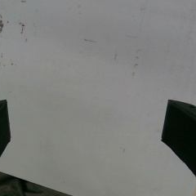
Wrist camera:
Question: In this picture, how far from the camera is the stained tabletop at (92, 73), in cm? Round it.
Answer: 24 cm.

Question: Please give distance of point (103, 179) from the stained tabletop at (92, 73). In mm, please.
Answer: 157 mm.

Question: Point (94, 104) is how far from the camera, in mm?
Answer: 249 mm.

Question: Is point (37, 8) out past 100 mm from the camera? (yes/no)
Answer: Yes.

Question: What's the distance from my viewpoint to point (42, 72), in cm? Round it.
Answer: 25 cm.

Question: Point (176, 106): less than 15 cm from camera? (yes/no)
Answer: Yes.

